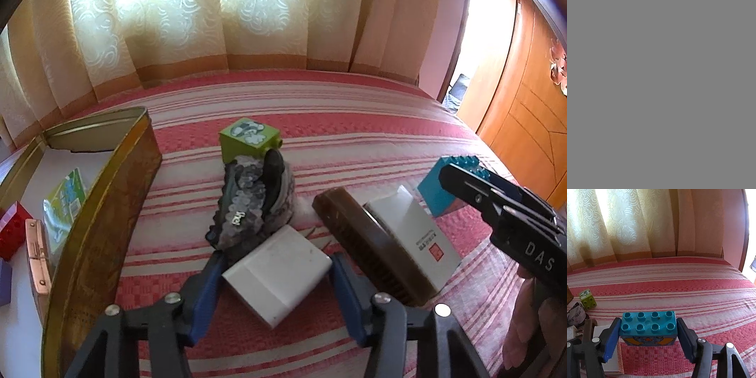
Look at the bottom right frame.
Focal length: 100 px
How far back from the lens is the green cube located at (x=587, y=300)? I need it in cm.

~18.0 cm.

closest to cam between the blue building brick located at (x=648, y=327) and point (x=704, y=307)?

The blue building brick located at (x=648, y=327).

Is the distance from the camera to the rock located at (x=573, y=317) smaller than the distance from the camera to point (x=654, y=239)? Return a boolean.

True

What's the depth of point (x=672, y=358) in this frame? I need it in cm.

~11.7 cm.

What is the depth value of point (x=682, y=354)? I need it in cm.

~12.2 cm.

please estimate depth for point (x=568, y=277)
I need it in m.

~0.340 m.

